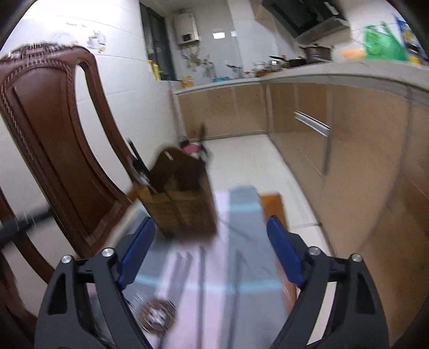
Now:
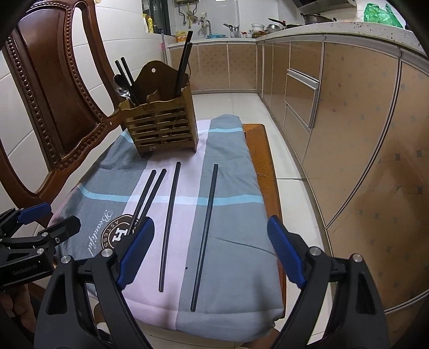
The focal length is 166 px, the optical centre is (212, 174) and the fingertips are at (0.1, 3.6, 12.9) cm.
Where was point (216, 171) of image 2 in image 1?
[239, 258]
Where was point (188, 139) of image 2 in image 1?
[209, 225]
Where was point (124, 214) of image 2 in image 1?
[157, 296]
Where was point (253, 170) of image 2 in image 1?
[273, 256]
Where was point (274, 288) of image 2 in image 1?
out of view
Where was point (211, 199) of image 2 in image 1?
[237, 288]
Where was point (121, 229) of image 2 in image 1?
[157, 310]
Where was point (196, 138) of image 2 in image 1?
[216, 220]
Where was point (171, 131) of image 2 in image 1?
[192, 219]
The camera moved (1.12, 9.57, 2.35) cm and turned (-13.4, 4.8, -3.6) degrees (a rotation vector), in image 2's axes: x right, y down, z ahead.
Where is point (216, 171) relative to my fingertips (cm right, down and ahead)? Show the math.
In image 1: (239, 258)
Lens distortion: too large to triangulate
Estimated depth ≈ 29.2 cm
Right of the camera = (x - centre x) * depth / focal length = (216 - 212) * 29.2 / 166 = 0.7 cm
Down from the camera = (y - centre y) * depth / focal length = (171 - 174) * 29.2 / 166 = -0.5 cm
From the fingertips = (right, down, depth) - fingertips = (0.7, -0.5, 29.2) - (0.1, 3.6, 12.9) = (0.6, -4.1, 16.3) cm
Is that point where the fingertips would close? no
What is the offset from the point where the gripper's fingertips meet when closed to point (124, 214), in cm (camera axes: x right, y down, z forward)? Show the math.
In image 1: (157, 296)
Lens distortion: too large to triangulate
Estimated depth ≈ 24.7 cm
Right of the camera ≈ -15.0 cm
Down from the camera ≈ 6.8 cm
From the fingertips = (right, down, depth) - fingertips = (-15.0, 6.8, 24.7) - (0.1, 3.6, 12.9) = (-15.1, 3.2, 11.8) cm
Is that point where the fingertips would close? no
